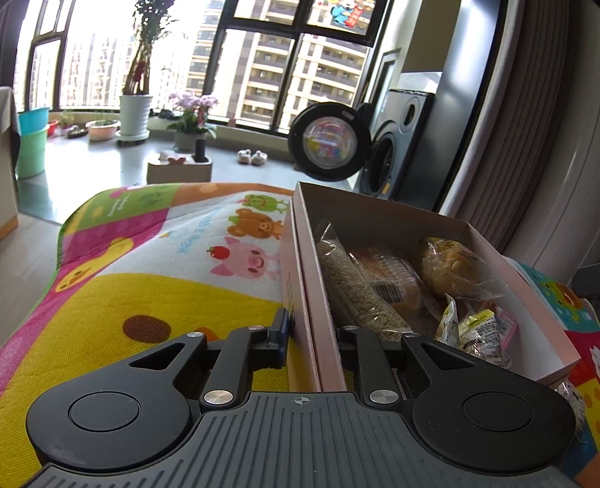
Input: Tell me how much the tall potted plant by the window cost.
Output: I can't tell what the plant cost from this photo.
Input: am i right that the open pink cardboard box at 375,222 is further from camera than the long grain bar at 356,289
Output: yes
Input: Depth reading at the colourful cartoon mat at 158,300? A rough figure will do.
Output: around 17 cm
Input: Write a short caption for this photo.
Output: Gripper facing an open box of packaged snacks
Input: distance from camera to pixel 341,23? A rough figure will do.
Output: around 180 cm
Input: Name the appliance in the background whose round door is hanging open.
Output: A front-loading washer or dryer
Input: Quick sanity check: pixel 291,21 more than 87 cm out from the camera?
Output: yes
